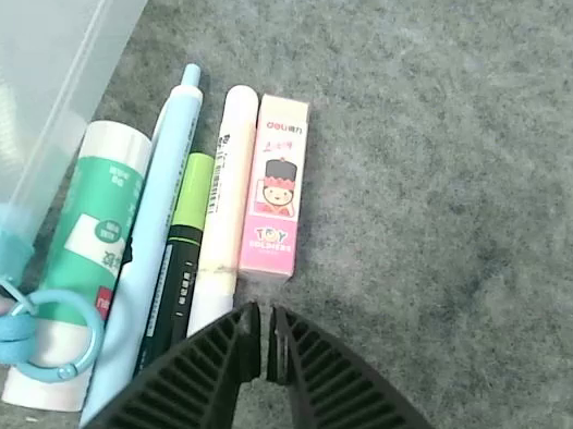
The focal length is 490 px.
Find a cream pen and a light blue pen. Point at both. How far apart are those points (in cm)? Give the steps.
Cream pen: at (224, 198), depth ≈ 15.0 cm
Light blue pen: at (162, 198), depth ≈ 14.9 cm
Offset across the image ≈ 1.9 cm
Depth offset = 15.0 - 14.9 = 0.1 cm
Total distance = √(offset across the image² + depth offset²) = √(1.9² + 0.1²) = 1.9 cm
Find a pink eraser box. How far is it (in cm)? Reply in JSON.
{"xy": [276, 204], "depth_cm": 15.0}
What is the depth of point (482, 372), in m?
0.160
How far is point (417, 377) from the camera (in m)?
0.156
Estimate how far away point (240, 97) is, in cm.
16.2
